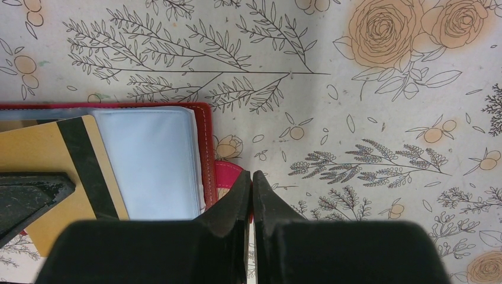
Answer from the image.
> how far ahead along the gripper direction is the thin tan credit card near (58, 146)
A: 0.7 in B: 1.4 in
A
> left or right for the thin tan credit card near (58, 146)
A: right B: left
B
